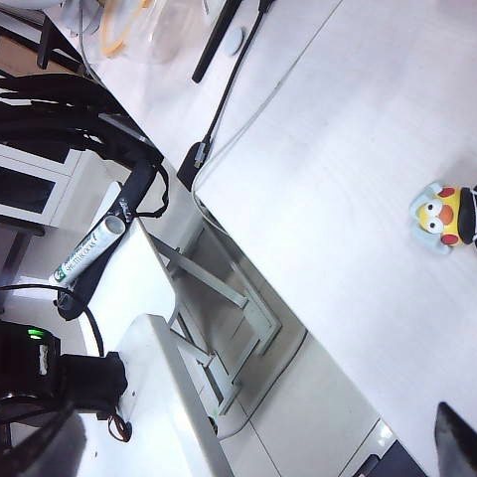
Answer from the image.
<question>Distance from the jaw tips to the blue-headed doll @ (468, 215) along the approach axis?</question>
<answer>In the gripper's forward direction, the gap from the tips to the blue-headed doll @ (468, 215) measures 14.8 cm.</answer>
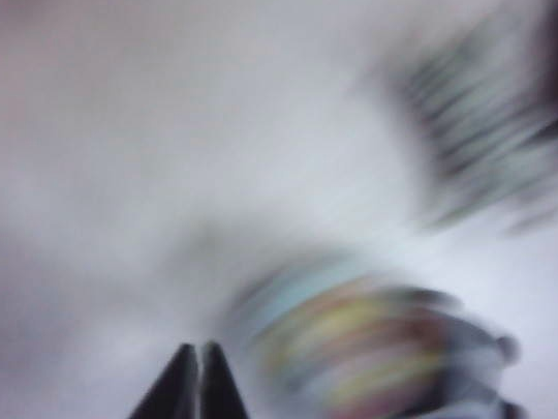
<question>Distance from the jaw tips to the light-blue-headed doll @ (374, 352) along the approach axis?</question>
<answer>In the gripper's forward direction, the gap from the tips to the light-blue-headed doll @ (374, 352) measures 1.9 cm.</answer>
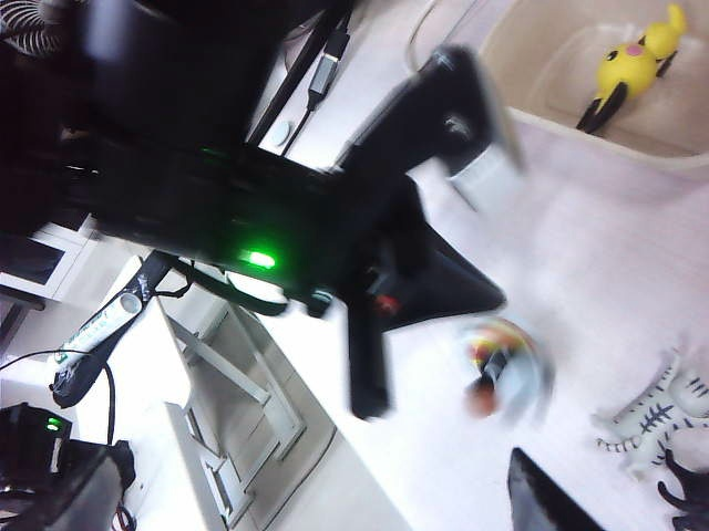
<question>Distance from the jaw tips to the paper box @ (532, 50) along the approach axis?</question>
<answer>In the gripper's forward direction, the gap from the tips to the paper box @ (532, 50) measures 31.6 cm.</answer>
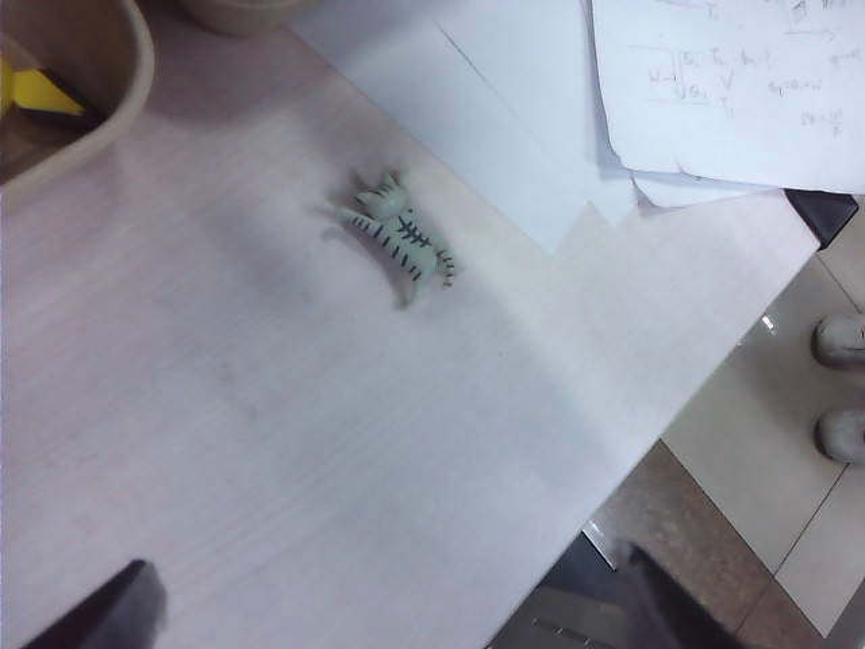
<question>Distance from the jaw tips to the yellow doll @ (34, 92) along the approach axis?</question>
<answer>In the gripper's forward direction, the gap from the tips to the yellow doll @ (34, 92) measures 16.7 cm.</answer>
